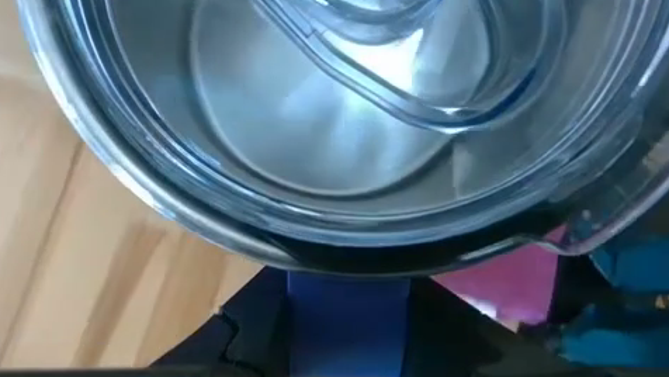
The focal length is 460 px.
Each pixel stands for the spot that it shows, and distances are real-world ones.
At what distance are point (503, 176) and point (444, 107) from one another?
0.059ft

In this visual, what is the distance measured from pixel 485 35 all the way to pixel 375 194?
0.124ft

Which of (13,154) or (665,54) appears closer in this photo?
(665,54)

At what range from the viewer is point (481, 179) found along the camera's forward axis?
0.082 meters

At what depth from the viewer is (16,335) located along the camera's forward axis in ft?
1.108

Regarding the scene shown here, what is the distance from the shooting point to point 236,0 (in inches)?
3.32

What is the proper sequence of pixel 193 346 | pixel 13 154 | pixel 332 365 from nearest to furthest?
pixel 193 346, pixel 332 365, pixel 13 154

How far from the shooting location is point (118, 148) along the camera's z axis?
0.069m

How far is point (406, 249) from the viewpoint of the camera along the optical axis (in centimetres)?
7.6

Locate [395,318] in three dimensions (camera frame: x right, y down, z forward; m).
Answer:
(0.011, 0.024, 0.085)

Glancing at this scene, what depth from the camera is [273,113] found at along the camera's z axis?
0.086 metres

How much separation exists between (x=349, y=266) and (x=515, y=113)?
1.68 inches

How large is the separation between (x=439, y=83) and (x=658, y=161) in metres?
0.038

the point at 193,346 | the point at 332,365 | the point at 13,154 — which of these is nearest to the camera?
the point at 193,346

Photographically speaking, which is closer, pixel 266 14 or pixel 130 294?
pixel 266 14

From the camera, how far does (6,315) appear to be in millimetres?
338

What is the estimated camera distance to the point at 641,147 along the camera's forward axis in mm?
78

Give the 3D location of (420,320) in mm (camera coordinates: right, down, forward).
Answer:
(14, 22, 78)

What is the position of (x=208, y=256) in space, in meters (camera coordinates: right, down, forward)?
(-0.107, 0.058, 0.376)

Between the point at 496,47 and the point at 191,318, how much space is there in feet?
1.119

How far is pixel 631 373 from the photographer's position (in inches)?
1.49

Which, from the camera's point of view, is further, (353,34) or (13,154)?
(13,154)

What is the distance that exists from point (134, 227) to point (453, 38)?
34.4 centimetres
